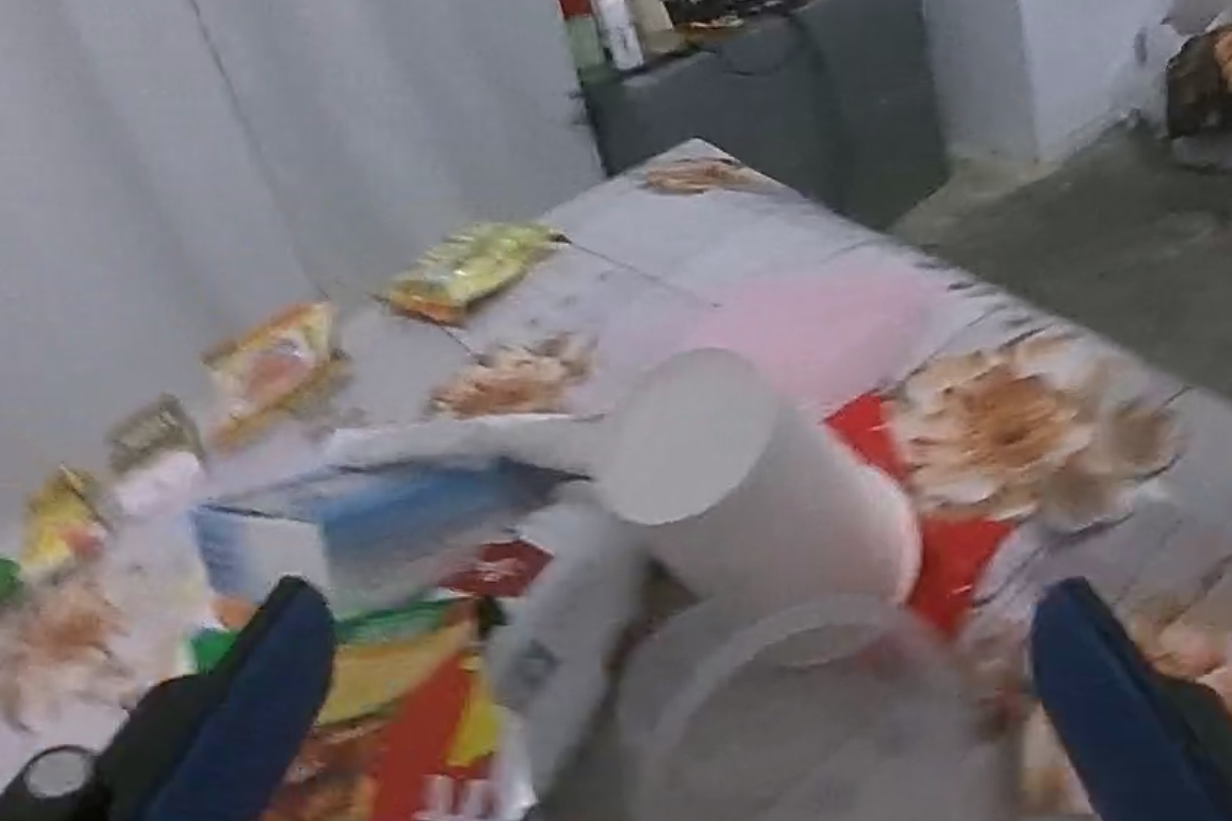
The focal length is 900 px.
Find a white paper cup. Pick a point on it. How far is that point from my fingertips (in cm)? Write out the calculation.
Where the fingertips would meet: at (671, 586), depth ≈ 13.1 cm
White paper cup: at (746, 498), depth ≈ 22.3 cm
Ahead = object depth - fingertip depth = 22.3 - 13.1 = 9.2 cm
Right of the fingertips ≈ 1.9 cm
Down from the fingertips ≈ 0.2 cm
Total distance = √(ahead² + right² + down²) = √(9.2² + 1.9² + 0.2²) = 9.4 cm
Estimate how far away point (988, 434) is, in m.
0.325
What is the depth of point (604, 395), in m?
0.431
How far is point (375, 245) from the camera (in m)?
1.090
